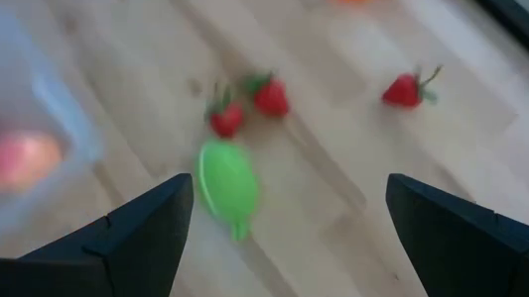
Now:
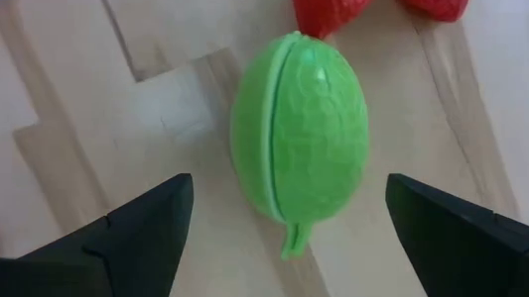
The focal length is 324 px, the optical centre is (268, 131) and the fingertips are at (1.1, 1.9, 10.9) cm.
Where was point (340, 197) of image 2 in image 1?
[249, 207]
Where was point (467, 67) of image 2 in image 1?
[306, 131]
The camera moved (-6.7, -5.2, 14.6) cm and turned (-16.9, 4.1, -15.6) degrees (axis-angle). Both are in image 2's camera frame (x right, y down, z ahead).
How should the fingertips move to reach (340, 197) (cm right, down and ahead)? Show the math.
Match in image 1: (249, 207)
Lens distortion: small
Without the rotation = (249, 207) rotated by (16.9, -4.1, 15.6) degrees = (220, 100)
Parallax in x = 220 - 340 = -120 px
Pixels from centre = 220 - 268 = -48 px
Depth = (focal length * move right - pixels from centre * move ahead) / parallax = (324 * (-6.7) - (-48) * 14.6) / (-120) = (-2170.8 - (-700.8)) / (-120) = -1470 / (-120) = 12.2 cm
Right of the camera = (x - centre x) * depth / focal length = (340 - 268) * 12.2 / 324 = 2.7 cm
Down from the camera = (y - centre y) * depth / focal length = (197 - 131) * 12.2 / 324 = 2.5 cm
Offset = (right, down, depth) - fingertips = (2.7, 2.5, 12.2) - (1.1, 1.9, 10.9) = (1.6, 0.6, 1.3) cm
Between the fingers? maybe
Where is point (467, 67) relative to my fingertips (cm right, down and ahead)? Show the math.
Match in image 1: (306, 131)
Lens distortion: small
Without the rotation = (306, 131) rotated by (16.9, -4.1, 15.6) degrees = (296, 42)
Parallax in x = 296 - 467 = -171 px
Pixels from centre = 296 - 268 = 28 px
Depth = (focal length * move right - pixels from centre * move ahead) / parallax = (324 * (-6.7) - 28 * 14.6) / (-171) = (-2170.8 - 408.8) / (-171) = -2579.6 / (-171) = 15.1 cm
Right of the camera = (x - centre x) * depth / focal length = (467 - 268) * 15.1 / 324 = 9.3 cm
Down from the camera = (y - centre y) * depth / focal length = (67 - 131) * 15.1 / 324 = -3.0 cm
Offset = (right, down, depth) - fingertips = (9.3, -3.0, 15.1) - (1.1, 1.9, 10.9) = (8.2, -4.9, 4.2) cm
Between the fingers? no
